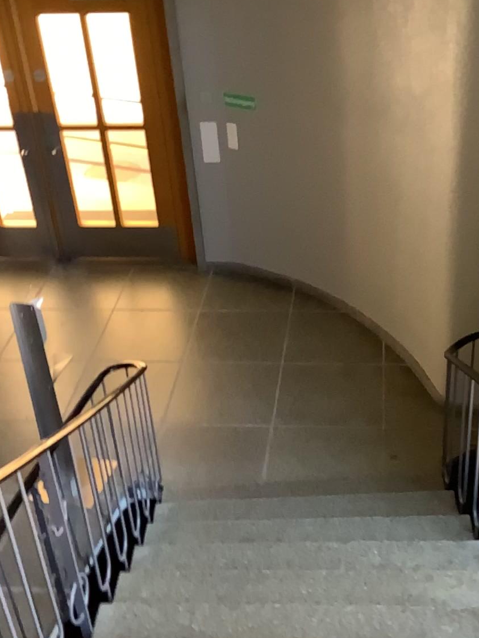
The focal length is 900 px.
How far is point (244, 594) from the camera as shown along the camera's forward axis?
3.62 metres

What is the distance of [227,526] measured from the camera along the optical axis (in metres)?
4.42

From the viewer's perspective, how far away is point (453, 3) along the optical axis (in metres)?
4.64

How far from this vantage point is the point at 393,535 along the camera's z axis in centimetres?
423

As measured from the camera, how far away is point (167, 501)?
4.80m
